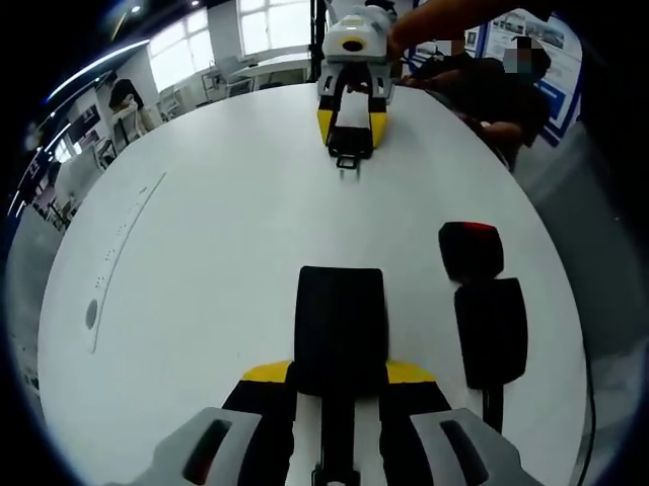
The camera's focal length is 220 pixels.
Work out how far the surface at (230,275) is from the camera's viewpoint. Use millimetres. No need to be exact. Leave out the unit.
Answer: 157
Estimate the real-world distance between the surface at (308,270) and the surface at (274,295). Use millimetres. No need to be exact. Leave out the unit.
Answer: 46
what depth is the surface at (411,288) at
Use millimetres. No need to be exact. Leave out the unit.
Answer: 149
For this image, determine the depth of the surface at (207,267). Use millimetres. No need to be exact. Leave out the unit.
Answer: 161
